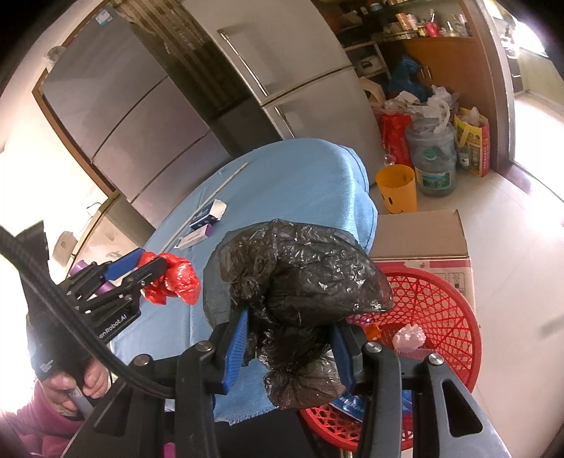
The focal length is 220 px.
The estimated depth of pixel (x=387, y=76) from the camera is 41.3 in.
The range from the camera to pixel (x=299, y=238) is 4.5 in.
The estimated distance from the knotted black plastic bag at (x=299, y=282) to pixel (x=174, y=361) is 2.6 in.
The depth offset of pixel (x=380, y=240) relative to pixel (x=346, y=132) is -19.6 in.
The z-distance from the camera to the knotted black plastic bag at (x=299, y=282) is 4.0 in.
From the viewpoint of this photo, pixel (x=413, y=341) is 10.9 in away.
